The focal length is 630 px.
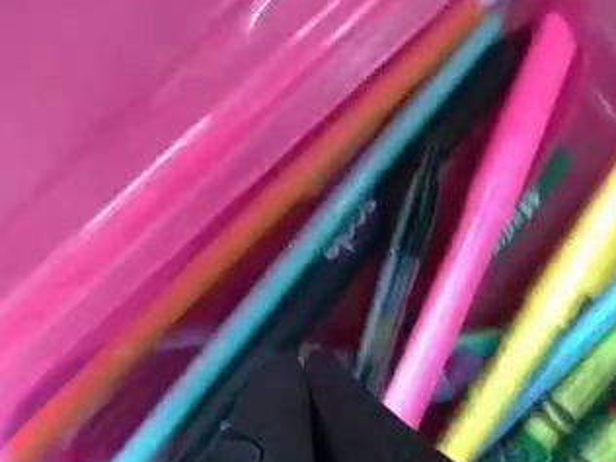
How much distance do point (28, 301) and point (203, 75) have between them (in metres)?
0.071

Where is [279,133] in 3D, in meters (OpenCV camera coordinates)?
(-0.007, -0.024, 0.158)

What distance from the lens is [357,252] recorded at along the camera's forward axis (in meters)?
0.151

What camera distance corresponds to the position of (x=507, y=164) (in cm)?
15.3

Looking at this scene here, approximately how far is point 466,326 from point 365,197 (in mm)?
48

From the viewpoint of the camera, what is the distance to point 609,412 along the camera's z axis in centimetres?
17.1

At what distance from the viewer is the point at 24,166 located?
151 mm

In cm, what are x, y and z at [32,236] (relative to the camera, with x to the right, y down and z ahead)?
(-6.9, 0.1, 15.2)

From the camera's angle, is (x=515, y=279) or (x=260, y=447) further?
(x=515, y=279)

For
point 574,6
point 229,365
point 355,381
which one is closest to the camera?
point 355,381

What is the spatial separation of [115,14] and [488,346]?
12.5 cm

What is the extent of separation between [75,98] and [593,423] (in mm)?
158

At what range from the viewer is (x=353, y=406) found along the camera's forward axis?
0.082 m

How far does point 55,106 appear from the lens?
5.96 inches

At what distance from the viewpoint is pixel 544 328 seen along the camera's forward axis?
0.531 feet

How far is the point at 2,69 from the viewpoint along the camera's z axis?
0.150 metres

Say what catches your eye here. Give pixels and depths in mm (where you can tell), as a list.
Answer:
- pink pen [488, 221]: 153 mm
- teal pen [275, 279]
- yellow marker [585, 258]: 163 mm
- orange pencil [240, 229]: 151 mm

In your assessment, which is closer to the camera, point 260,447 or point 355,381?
point 260,447
